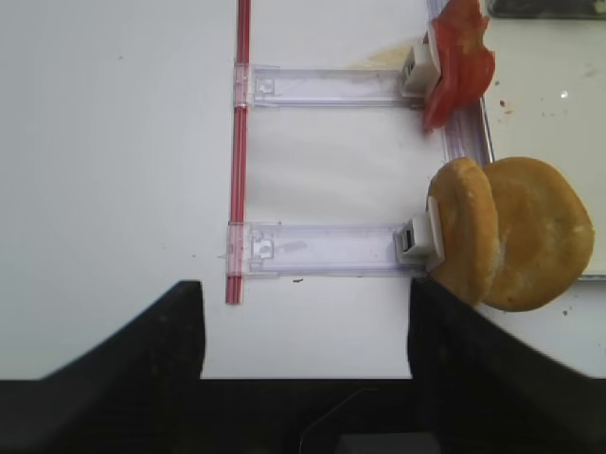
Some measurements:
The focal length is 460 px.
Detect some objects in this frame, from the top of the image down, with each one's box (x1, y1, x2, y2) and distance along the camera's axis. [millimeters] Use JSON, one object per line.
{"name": "red tomato piece", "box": [424, 0, 495, 130], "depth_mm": 330}
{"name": "clear plastic strip", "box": [235, 64, 423, 108], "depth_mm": 375}
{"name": "round tan cracker", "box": [484, 157, 595, 311], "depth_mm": 260}
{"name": "round tan cracker", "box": [429, 158, 499, 306], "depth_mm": 256}
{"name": "clear plastic strip", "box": [227, 223, 425, 277], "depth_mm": 327}

